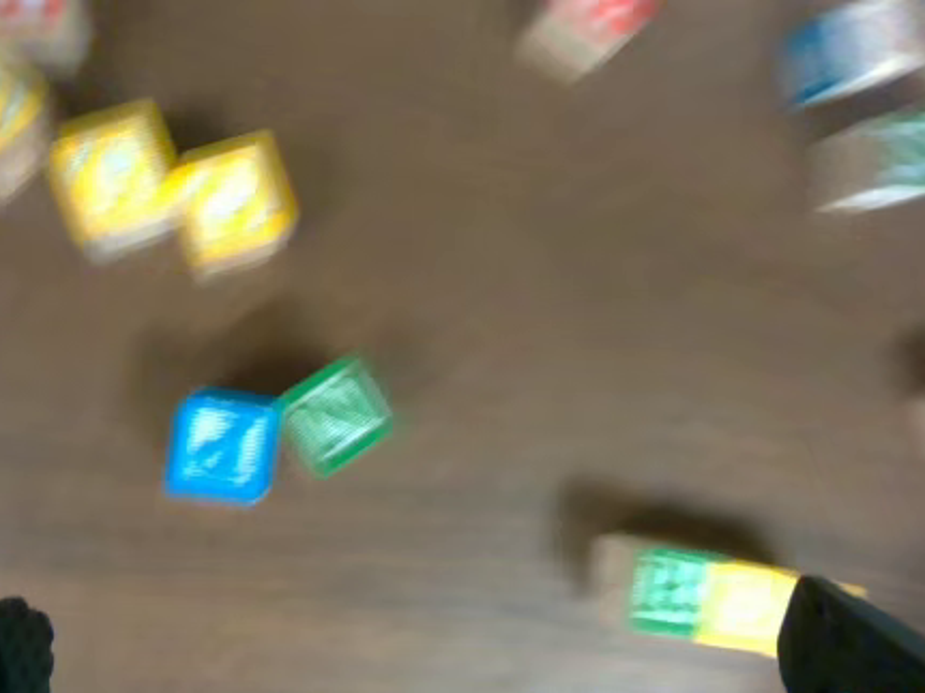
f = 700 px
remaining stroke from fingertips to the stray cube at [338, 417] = 13.2 cm.
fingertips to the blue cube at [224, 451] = 13.9 cm.
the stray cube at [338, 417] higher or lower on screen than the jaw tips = Higher.
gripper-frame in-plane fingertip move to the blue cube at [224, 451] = Left 5.4 cm, then down 4.4 cm.
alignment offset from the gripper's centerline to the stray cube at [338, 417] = Left 1.8 cm, then down 3.8 cm.
